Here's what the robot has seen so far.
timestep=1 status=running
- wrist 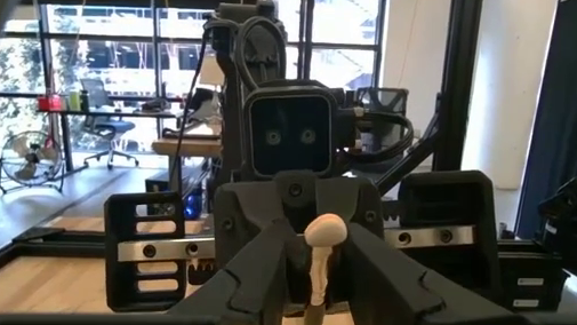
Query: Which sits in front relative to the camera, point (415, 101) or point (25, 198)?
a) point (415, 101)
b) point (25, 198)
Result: b
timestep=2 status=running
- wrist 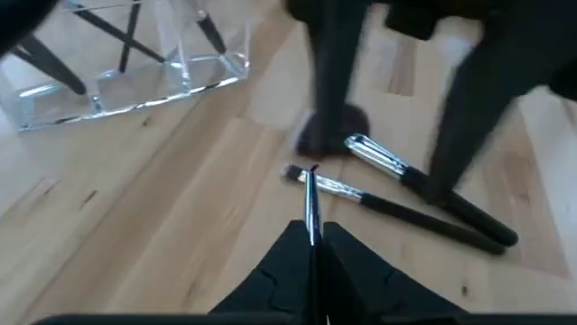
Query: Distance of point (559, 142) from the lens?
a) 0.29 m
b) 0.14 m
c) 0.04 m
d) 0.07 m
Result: a
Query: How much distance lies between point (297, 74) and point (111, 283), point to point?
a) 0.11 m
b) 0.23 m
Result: b
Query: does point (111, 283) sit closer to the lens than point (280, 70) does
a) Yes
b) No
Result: a
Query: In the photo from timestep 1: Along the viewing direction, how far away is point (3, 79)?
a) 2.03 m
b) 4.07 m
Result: b
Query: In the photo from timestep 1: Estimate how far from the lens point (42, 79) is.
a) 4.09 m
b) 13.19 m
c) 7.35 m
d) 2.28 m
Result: a
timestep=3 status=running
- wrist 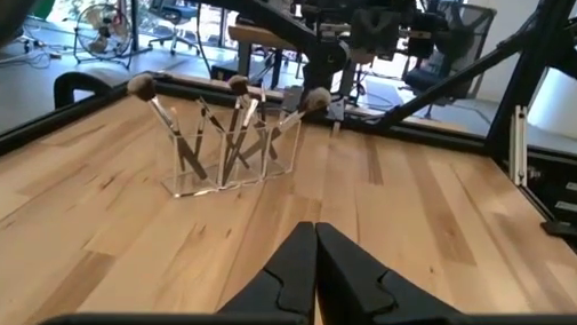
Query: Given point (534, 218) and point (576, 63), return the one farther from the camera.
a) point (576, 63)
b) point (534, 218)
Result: a
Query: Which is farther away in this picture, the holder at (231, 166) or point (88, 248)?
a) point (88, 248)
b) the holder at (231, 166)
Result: b
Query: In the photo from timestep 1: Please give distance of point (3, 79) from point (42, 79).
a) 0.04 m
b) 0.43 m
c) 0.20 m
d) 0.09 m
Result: b
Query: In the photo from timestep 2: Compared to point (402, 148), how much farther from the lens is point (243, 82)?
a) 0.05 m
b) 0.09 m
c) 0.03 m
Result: a
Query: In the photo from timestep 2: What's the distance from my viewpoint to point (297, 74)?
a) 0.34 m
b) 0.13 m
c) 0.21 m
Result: a
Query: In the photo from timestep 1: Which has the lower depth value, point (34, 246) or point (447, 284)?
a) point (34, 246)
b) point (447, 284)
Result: b
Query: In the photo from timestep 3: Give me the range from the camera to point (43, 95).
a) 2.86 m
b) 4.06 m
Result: a
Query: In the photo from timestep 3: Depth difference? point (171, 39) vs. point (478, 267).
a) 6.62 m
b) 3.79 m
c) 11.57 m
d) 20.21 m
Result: b
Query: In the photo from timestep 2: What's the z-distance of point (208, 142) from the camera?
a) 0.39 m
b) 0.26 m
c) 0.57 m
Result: b
